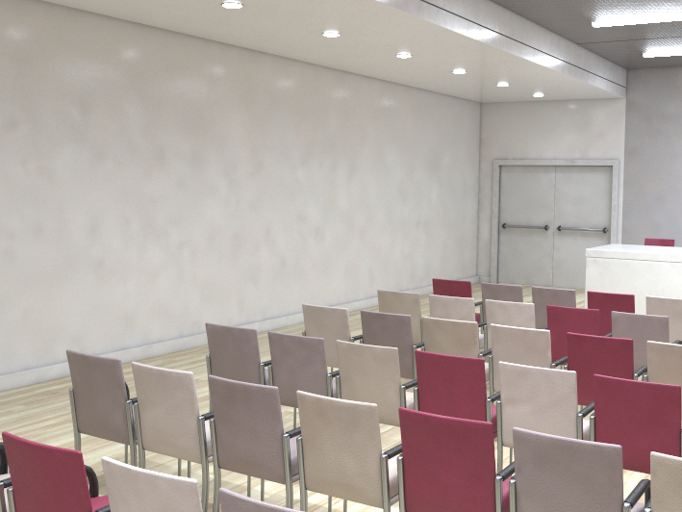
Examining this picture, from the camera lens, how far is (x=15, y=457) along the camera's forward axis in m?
3.36

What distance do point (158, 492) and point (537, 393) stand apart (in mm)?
2520

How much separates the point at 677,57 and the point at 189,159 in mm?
8349

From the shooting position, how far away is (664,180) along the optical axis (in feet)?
48.5

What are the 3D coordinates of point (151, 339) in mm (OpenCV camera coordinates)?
(-2041, 893, 9243)

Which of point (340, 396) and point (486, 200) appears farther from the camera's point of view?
point (486, 200)

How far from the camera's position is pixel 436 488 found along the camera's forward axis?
3841mm

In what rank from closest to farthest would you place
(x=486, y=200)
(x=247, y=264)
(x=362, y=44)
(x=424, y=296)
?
(x=362, y=44)
(x=247, y=264)
(x=424, y=296)
(x=486, y=200)

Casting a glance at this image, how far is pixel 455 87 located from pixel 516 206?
3.40m

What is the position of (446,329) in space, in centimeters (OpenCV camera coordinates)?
(79, 55, 641)

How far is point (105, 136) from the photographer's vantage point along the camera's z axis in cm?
849

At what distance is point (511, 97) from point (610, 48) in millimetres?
2784

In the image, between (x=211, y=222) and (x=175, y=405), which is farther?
(x=211, y=222)

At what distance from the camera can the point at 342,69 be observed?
1199cm

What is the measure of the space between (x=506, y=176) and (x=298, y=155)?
6.28 m

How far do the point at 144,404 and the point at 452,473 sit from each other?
184 cm

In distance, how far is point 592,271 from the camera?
11848 mm

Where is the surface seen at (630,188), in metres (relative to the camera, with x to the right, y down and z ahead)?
(5.14, -1.21, 15.09)

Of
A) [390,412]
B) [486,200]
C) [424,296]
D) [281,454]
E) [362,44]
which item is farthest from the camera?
[486,200]

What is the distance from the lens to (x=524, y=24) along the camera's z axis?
1057 centimetres

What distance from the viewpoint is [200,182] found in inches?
383

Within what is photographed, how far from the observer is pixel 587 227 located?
15.6 meters
